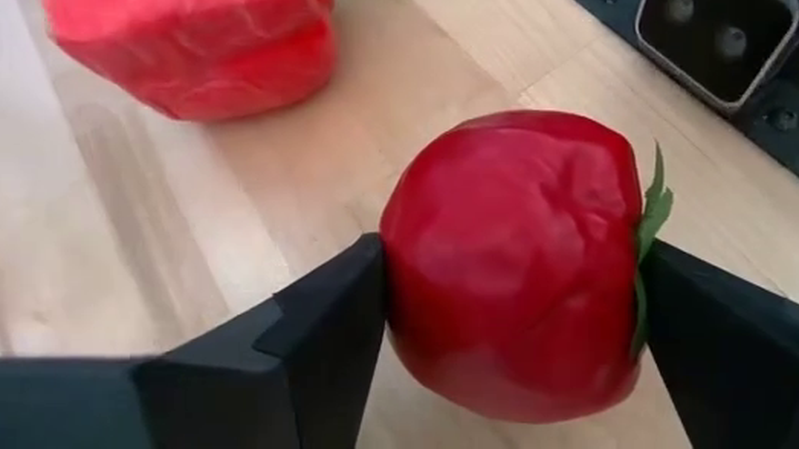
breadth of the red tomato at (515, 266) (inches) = 2.0
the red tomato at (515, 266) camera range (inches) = 3.4
